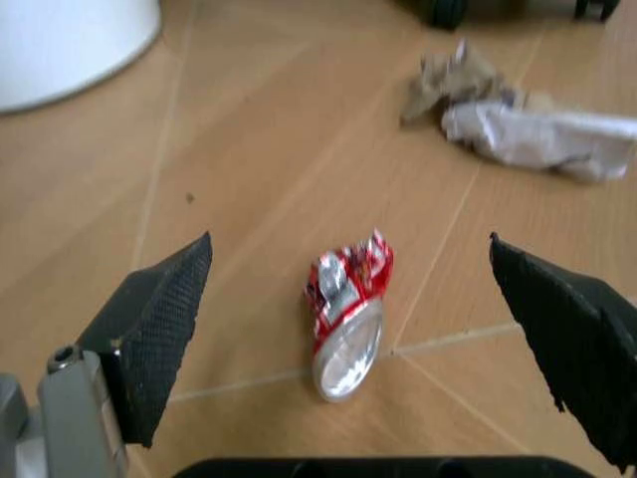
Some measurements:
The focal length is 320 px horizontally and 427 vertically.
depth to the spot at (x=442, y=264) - 27.4 cm
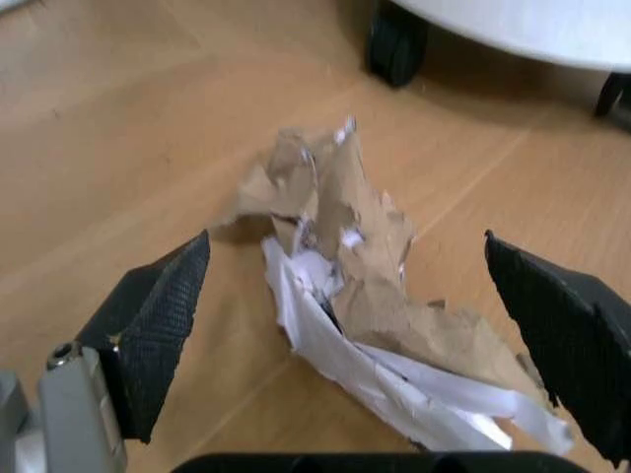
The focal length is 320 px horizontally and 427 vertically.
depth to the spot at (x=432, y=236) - 23.9 cm
